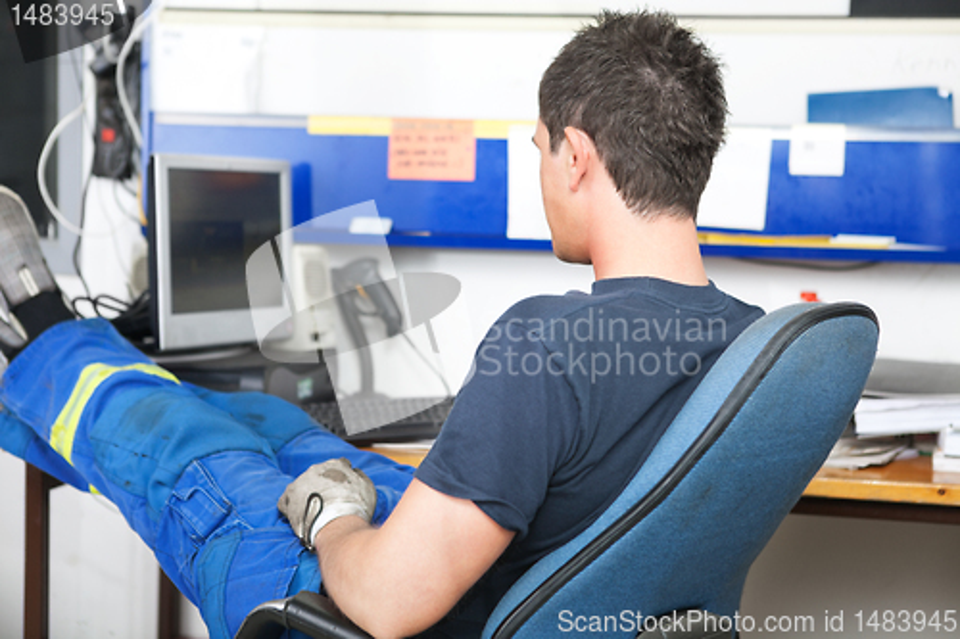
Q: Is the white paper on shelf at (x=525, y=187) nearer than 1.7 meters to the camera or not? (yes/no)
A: No
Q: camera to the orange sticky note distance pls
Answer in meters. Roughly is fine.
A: Roughly 2.5 meters
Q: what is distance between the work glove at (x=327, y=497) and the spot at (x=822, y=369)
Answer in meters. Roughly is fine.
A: Roughly 0.7 meters
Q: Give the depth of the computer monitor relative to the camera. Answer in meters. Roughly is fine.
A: Roughly 2.3 meters
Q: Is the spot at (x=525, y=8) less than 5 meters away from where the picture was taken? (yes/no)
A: Yes
